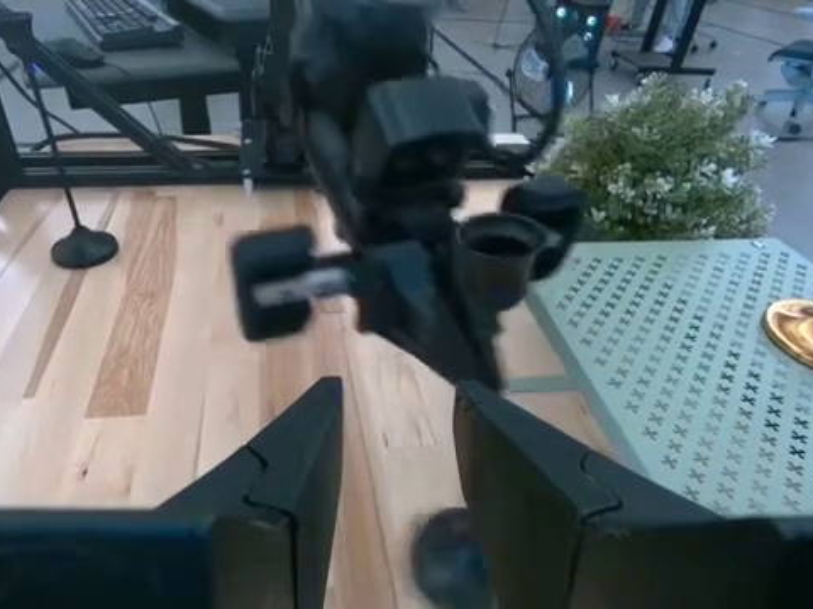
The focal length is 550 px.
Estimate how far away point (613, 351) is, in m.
0.29
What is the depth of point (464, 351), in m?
0.23
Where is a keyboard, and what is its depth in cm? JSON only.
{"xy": [122, 24], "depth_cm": 98.0}
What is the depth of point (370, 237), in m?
0.26
